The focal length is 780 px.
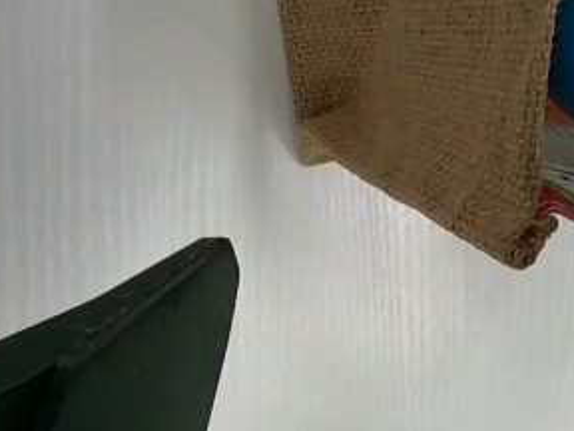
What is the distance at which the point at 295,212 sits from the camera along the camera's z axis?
29.1cm

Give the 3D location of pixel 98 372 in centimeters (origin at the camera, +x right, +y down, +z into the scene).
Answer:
(-2.2, 1.8, 10.0)

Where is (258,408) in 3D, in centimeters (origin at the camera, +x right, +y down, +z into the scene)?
(-1.0, 7.1, 30.2)

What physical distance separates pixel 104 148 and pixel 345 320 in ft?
0.36

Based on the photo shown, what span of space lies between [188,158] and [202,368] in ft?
0.49

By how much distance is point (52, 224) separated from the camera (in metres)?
0.27

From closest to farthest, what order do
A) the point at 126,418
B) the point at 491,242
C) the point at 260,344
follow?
the point at 126,418
the point at 491,242
the point at 260,344

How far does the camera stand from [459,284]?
1.032 ft

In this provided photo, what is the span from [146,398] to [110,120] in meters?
0.17

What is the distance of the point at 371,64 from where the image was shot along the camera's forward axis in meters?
0.24

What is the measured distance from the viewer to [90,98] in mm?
267

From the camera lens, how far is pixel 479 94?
16.5 cm

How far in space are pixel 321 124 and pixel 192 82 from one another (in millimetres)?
47

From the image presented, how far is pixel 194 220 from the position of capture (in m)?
0.28

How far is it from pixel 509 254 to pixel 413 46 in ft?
0.28

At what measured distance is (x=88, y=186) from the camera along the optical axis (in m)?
0.27

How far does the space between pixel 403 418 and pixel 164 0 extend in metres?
0.18

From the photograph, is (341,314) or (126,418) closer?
(126,418)

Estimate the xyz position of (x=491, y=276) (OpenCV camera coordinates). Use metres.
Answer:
(0.085, 0.025, 0.317)

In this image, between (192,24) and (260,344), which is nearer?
(192,24)

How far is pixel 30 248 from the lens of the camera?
0.27m

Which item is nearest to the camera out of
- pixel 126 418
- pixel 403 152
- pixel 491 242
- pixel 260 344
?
pixel 126 418

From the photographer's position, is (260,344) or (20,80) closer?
(20,80)
